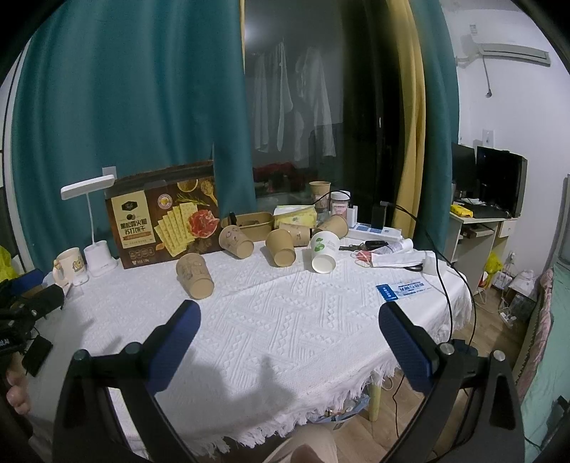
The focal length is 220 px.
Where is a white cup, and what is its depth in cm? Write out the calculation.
Pixel: (325, 243)
Edge pixels: (319, 273), (327, 231)
Size in pixels = √((327 - 319)² + (273 - 231)²) = 43 px
Physical size ≈ 10.1 cm
Distance from the camera = focal length × physical size / size in pixels = 220 × 10.1 / 43 = 51.7 cm
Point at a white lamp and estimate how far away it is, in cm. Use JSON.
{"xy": [102, 264], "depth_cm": 49.5}
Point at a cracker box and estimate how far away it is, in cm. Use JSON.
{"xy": [163, 214], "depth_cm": 51.8}
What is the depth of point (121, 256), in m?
0.500
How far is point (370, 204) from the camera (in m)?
1.187
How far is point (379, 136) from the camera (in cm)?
100.0
